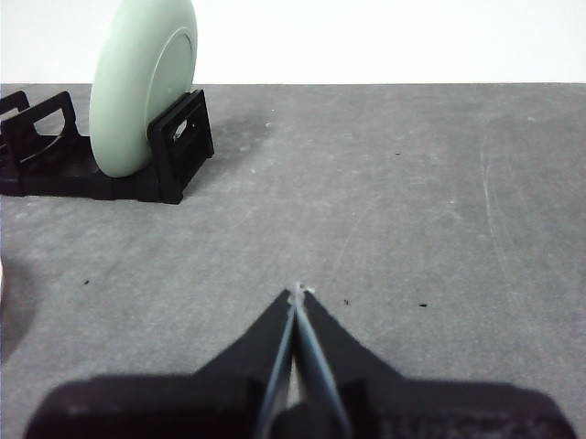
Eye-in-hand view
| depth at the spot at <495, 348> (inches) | 9.9 |
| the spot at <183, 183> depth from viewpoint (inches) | 16.8 |
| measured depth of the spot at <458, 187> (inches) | 16.2 |
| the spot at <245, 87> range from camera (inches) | 28.2 |
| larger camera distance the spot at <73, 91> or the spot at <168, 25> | spot at <73, 91> |
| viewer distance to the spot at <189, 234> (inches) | 14.2 |
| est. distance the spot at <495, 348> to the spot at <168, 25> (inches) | 13.6 |
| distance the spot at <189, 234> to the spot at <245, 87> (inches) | 17.0 |
